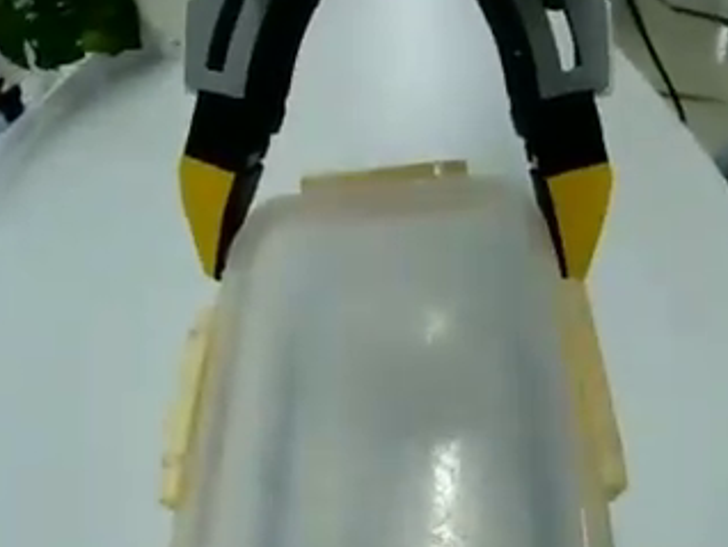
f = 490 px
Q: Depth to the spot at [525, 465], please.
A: 4.9 inches
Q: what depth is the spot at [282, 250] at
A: 7.2 inches
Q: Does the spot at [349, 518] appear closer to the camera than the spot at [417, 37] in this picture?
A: Yes
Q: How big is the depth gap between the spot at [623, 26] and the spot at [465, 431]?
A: 88.1 inches
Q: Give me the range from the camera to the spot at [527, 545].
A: 4.3 inches
